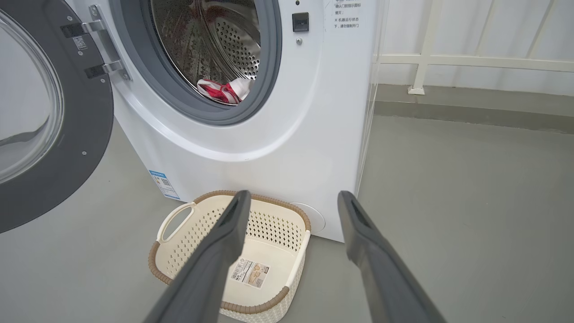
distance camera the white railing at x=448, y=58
96.2 centimetres
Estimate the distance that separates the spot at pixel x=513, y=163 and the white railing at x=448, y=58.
53.4 centimetres
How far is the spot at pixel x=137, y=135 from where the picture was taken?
57.5 centimetres
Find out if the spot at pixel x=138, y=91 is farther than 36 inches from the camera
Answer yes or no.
No
